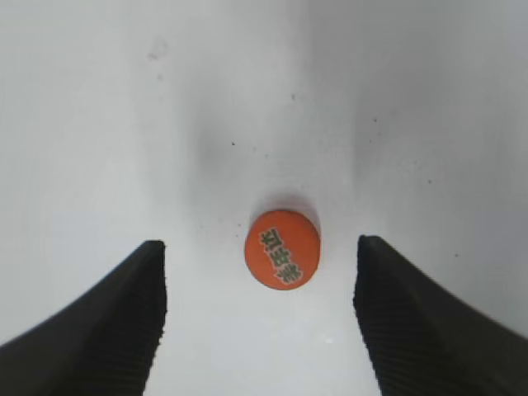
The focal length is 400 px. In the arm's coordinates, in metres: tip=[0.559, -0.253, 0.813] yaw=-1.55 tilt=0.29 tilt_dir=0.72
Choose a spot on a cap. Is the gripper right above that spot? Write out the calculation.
Cap: at (282, 248)
Where the gripper would land: (269, 249)
Gap right in the image: about 0.004 m
Gap up in the image: about 0.000 m
Image right, in the arm's axes = (cos(yaw), sin(yaw)) = (cos(-1.55), sin(-1.55)) = (0.021, -1.000)
Image up, in the arm's axes = (-sin(yaw), cos(yaw)) = (1.000, 0.021)
Move = gap right * image right + gap up * image up = 0.004 * (0.021, -1.000) + 0.000 * (1.000, 0.021) = (0.000, -0.004) m
Target = tip + move = (0.559, -0.253) + (0.000, -0.004) = (0.559, -0.257) m
Length of the move = sqrt(0.000^2 + (-0.004)^2) = 0.004 m
Lined up (within 0.02 m)? 0.004 < 0.02, so yes
